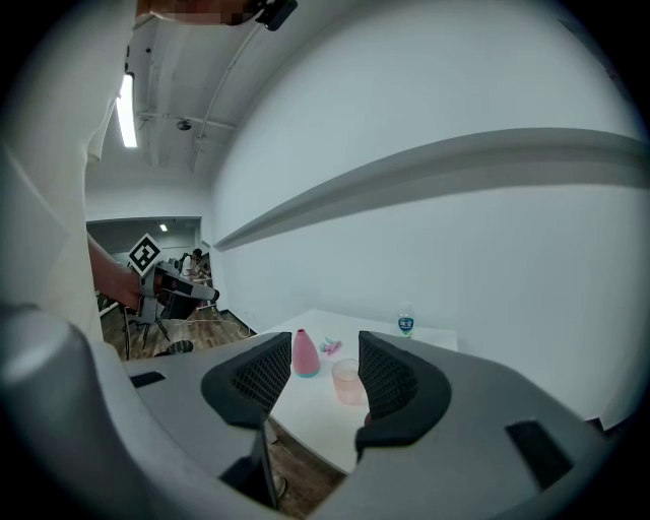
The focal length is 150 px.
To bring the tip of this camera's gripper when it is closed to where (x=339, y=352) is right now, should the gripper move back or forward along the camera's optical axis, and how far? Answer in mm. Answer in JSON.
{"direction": "forward", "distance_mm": 408}

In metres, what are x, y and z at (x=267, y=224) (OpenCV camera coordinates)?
(-0.525, -0.303, 1.435)

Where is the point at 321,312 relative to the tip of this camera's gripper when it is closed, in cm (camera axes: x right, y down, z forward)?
(0.7, 30.2, 82.4)

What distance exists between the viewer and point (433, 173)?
531mm

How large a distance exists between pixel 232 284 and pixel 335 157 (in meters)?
2.696

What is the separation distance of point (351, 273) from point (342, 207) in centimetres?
38.3

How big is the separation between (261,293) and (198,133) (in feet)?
8.172

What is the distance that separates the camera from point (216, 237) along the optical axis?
2409 mm

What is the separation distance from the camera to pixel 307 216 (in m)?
1.059

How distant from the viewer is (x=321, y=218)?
38.31 inches

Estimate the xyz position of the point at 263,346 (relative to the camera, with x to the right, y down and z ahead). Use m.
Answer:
(-0.035, 0.056, 0.083)

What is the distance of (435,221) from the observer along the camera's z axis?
55.4cm

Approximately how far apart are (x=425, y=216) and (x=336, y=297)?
0.659 m

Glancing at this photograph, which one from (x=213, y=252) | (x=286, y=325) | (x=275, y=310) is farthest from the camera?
(x=213, y=252)

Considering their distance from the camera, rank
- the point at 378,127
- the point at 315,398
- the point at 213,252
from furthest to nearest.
the point at 213,252
the point at 378,127
the point at 315,398

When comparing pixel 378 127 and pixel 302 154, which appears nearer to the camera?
pixel 378 127

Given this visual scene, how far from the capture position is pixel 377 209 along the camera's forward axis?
0.724 meters

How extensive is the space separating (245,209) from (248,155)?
0.588 m

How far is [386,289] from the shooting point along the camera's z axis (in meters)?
0.722

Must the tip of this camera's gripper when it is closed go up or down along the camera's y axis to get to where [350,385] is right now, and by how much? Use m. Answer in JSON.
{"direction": "down", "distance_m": 0.243}

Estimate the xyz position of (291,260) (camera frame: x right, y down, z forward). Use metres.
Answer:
(-0.236, 0.036, 1.214)

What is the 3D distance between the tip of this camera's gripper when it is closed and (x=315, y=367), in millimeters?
426

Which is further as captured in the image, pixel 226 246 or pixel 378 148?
pixel 226 246

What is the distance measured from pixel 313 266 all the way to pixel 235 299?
2.207 m

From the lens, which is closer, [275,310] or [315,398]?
[315,398]

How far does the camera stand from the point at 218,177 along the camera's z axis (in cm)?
221.0

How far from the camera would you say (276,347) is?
91 millimetres
